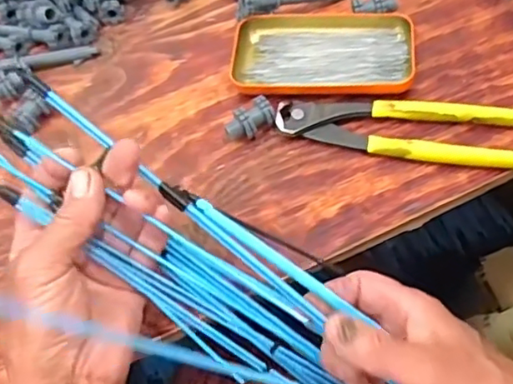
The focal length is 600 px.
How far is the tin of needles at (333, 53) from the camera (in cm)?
48.6
